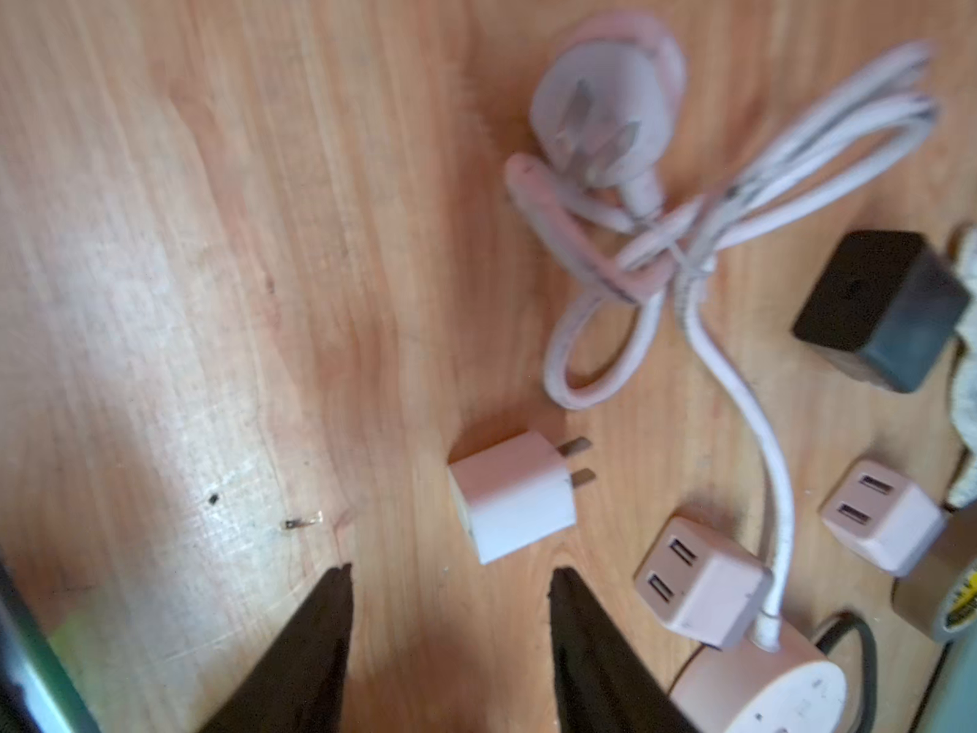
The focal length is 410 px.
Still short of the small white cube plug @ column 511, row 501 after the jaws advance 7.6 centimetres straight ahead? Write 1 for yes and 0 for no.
0

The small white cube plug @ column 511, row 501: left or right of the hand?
right

